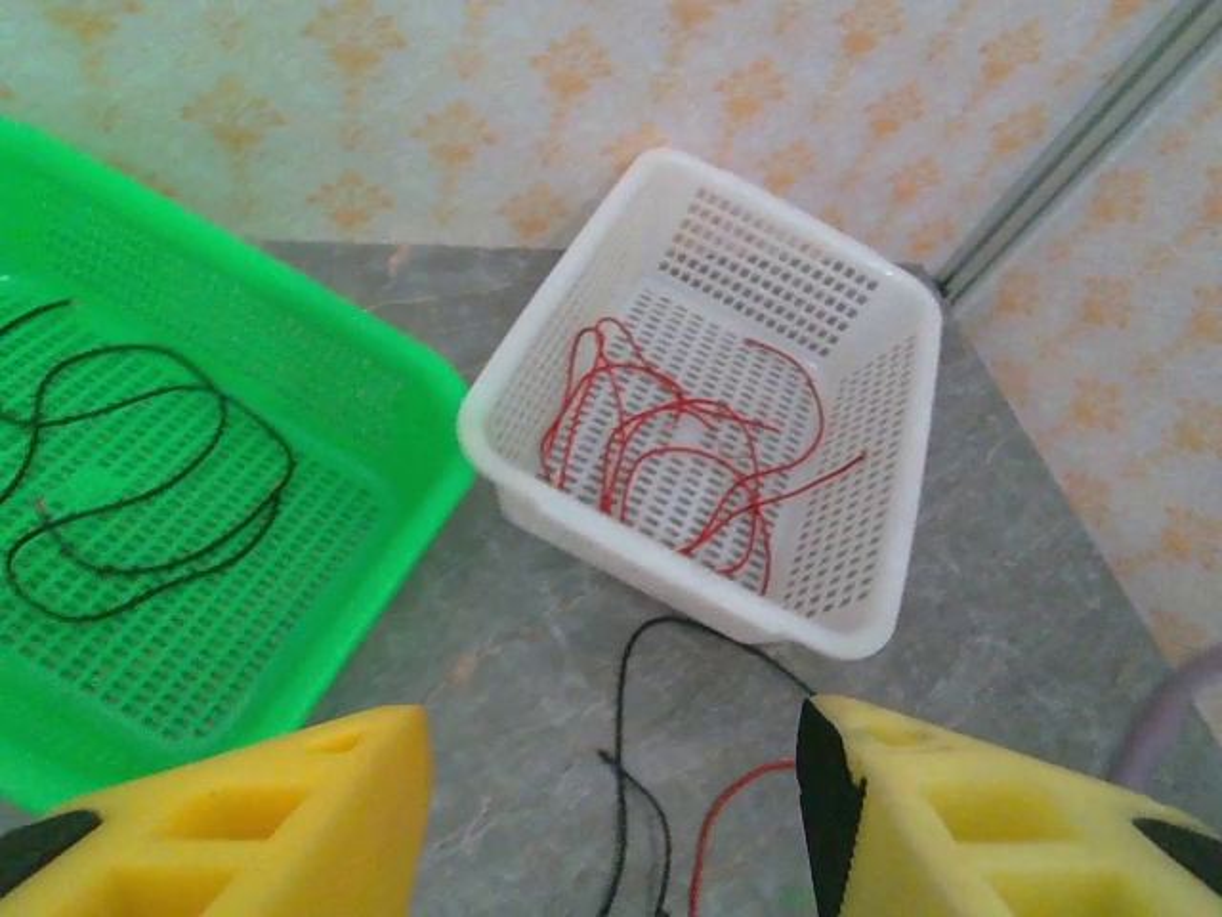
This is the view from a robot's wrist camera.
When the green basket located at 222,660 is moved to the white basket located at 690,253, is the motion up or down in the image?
up
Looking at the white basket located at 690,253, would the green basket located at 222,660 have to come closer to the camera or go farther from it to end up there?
farther
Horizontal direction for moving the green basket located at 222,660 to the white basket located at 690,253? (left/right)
right
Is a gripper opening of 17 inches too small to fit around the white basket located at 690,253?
No
